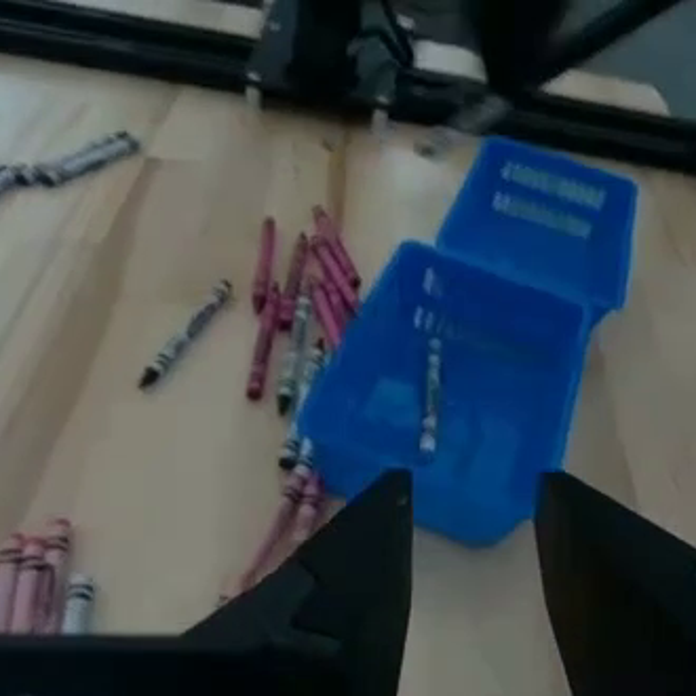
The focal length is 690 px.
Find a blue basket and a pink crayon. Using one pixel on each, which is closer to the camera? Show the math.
Blue basket: at (509, 327), depth ≈ 40.1 cm
Pink crayon: at (7, 557), depth ≈ 28.0 cm
Comparison: 28.0 < 40.1
Answer: pink crayon
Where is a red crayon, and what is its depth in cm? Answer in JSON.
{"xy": [275, 294], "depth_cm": 41.5}
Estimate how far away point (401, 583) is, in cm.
8.2
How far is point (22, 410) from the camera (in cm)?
33.4
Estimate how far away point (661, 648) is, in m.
0.07
